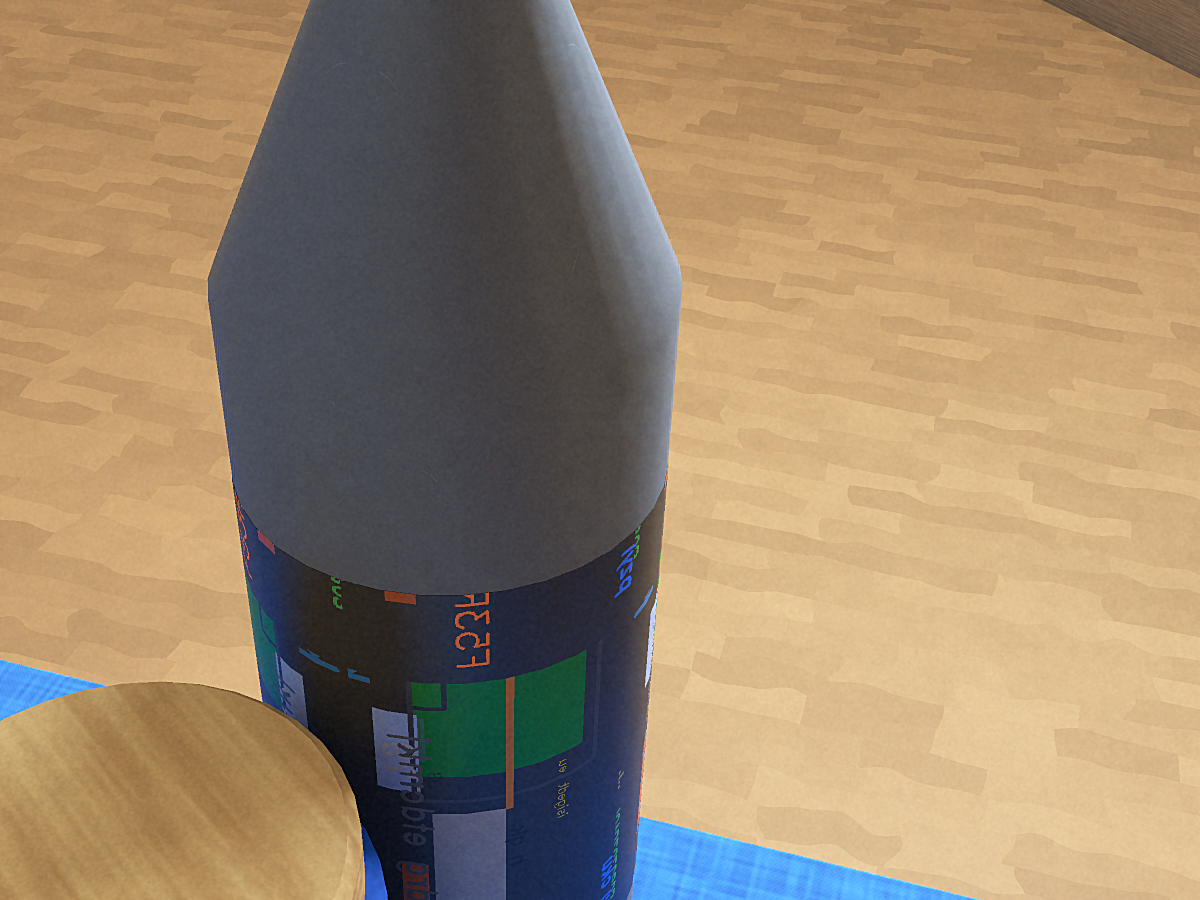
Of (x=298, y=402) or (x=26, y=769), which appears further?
(x=26, y=769)

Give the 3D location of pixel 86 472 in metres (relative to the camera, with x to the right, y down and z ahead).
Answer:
(-0.587, 0.026, 1.746)

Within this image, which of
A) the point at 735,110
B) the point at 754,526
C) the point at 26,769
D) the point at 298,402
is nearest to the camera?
the point at 298,402

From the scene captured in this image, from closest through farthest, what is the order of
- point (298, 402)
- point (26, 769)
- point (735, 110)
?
point (298, 402)
point (26, 769)
point (735, 110)

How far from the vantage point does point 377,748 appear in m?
0.262

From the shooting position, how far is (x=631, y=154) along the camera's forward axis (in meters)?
0.235

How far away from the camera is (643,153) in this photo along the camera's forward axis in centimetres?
244.7

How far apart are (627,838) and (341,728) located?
7.5cm

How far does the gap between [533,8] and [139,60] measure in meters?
2.648

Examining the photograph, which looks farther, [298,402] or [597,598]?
[597,598]

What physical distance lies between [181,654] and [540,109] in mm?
1395

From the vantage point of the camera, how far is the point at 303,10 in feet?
9.414

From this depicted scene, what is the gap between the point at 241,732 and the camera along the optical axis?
0.837 feet

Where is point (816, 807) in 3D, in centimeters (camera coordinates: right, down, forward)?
(19.8, 32.7, 139.8)

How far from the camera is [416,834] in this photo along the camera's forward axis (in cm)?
27.4

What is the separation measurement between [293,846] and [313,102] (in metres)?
0.113

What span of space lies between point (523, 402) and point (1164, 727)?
1421 mm

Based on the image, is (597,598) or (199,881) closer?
(199,881)

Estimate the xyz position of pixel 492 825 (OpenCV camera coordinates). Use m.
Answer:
(-0.019, 0.067, 0.274)

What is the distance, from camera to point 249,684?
1.493 m

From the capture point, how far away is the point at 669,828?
0.392 meters

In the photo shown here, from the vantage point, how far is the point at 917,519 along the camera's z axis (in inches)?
68.32

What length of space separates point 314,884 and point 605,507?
2.86 inches
